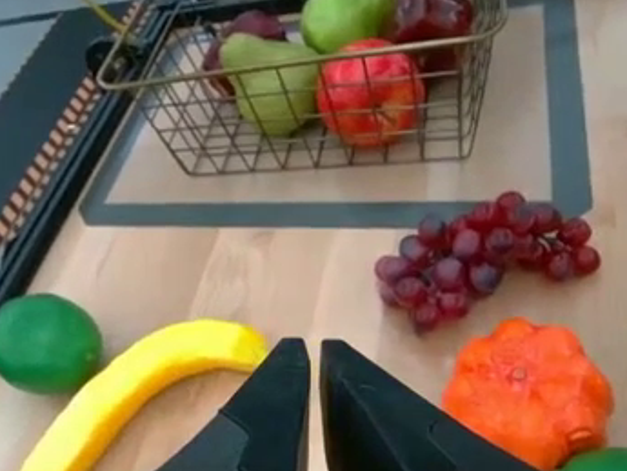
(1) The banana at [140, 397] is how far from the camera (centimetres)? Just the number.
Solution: 35.8
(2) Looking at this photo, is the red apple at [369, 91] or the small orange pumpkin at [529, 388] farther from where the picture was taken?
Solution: red apple
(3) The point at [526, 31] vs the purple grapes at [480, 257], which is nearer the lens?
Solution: purple grapes at [480, 257]
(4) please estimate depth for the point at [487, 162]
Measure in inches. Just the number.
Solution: 18.0
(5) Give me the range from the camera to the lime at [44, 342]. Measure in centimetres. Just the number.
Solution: 35.9
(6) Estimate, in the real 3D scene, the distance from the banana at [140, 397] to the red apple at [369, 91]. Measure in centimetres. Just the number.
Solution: 24.9
